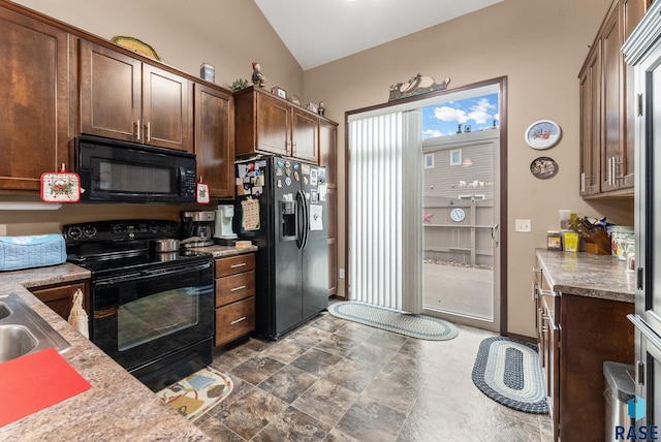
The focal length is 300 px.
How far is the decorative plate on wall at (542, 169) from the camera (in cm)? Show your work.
Endpoints: (529, 168), (558, 168)
True size: about 25.7 cm
Apparent size = 558 - 529 = 29 px
Distance = focal length * true size / apparent size = 300 * 25.7 / 29 = 265.9 cm
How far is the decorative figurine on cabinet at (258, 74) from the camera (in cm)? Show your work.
Endpoints: (258, 63), (258, 86)
True size: about 23.1 cm
Apparent size = 86 - 63 = 23 px
Distance = focal length * true size / apparent size = 300 * 23.1 / 23 = 301.3 cm
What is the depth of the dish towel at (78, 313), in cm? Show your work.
Endpoints: (78, 288), (80, 333)
True size: about 25.1 cm
Apparent size = sqrt((80 - 78)^2 + (333 - 288)^2) = 45 px
Distance = focal length * true size / apparent size = 300 * 25.1 / 45 = 167.3 cm
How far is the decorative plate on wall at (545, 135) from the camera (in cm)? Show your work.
Endpoints: (524, 134), (561, 134)
True size: about 33.2 cm
Apparent size = 561 - 524 = 37 px
Distance = focal length * true size / apparent size = 300 * 33.2 / 37 = 269.2 cm
